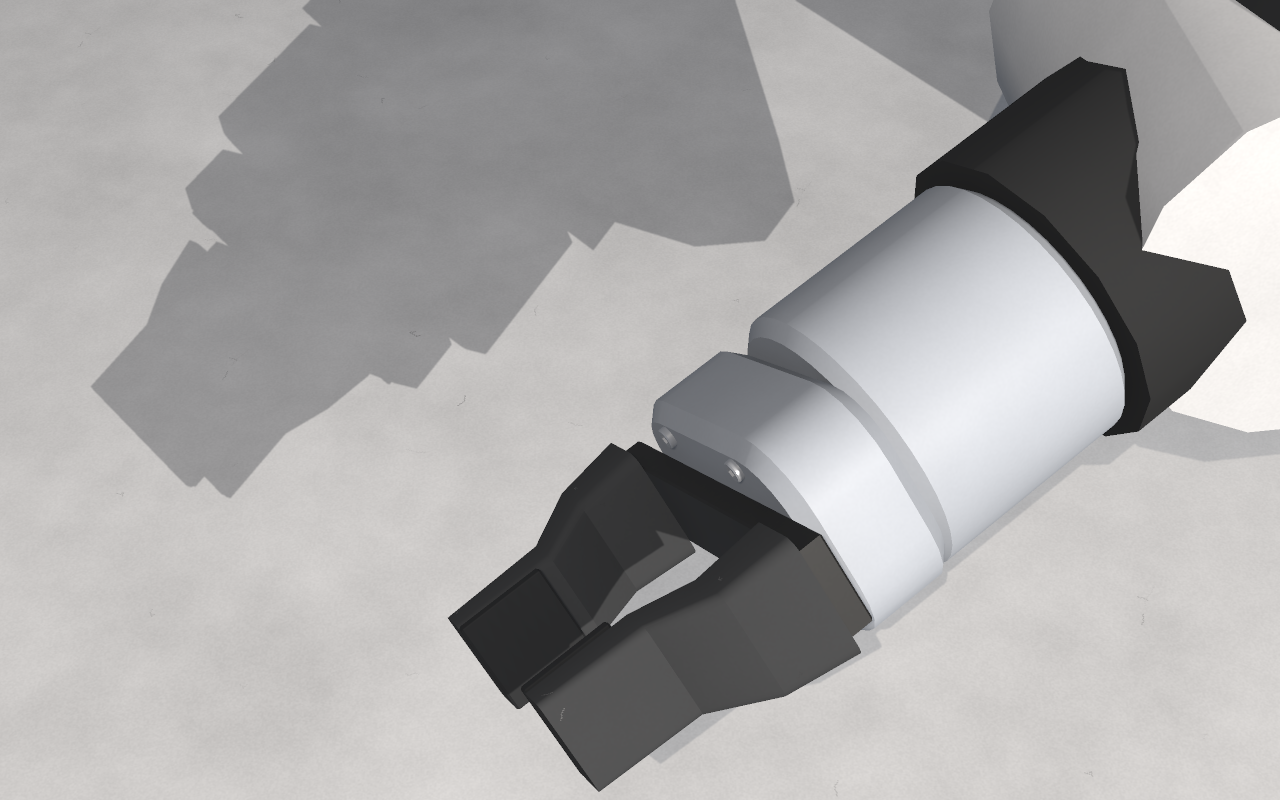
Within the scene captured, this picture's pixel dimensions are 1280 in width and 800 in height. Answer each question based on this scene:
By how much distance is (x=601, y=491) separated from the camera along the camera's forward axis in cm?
42.2

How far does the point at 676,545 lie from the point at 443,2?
1.282 feet

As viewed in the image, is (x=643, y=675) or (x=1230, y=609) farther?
(x=1230, y=609)

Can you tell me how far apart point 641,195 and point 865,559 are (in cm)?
32.0

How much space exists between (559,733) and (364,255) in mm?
321

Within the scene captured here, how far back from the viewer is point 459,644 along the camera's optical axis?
532 millimetres

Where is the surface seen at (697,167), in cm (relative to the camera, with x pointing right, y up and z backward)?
(2.0, 8.2, -68.4)

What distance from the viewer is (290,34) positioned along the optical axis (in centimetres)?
74.7

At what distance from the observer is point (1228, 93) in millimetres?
376

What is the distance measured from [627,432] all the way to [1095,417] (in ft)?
0.709

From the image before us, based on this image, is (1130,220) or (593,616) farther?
(593,616)

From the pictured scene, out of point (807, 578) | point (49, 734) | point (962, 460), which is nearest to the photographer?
point (807, 578)

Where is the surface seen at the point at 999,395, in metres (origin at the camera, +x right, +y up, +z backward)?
(0.071, 0.001, -0.382)

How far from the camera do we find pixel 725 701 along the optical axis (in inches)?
14.39

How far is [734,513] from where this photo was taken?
0.383 metres

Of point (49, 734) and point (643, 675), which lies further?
point (49, 734)

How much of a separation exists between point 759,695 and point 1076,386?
91 millimetres

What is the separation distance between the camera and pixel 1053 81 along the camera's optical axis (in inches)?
16.26

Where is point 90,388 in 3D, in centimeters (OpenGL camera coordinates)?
(-17.3, 0.4, -60.6)

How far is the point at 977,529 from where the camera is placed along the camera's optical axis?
1.301ft

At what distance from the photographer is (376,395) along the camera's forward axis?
60.3cm

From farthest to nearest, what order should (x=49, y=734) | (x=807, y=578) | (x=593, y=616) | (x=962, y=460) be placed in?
(x=49, y=734)
(x=593, y=616)
(x=962, y=460)
(x=807, y=578)

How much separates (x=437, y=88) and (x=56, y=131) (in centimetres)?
13.9
